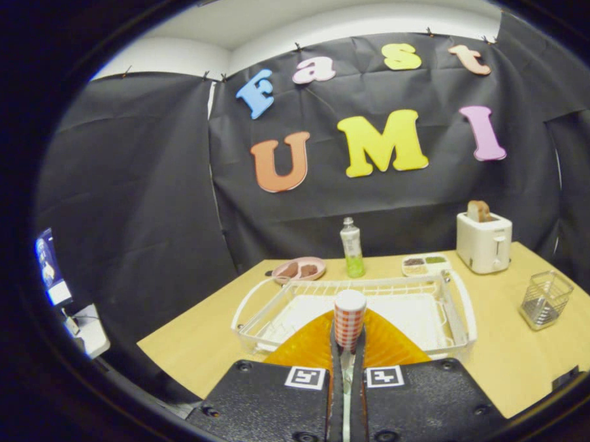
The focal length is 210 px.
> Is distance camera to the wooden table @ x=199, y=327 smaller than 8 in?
Nope
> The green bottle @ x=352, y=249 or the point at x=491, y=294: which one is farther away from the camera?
The green bottle @ x=352, y=249
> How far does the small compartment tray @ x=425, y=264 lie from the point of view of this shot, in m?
0.57 m
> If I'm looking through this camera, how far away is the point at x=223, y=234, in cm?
107 cm
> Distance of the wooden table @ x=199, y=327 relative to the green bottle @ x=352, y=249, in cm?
54 cm
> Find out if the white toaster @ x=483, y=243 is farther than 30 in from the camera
Nope
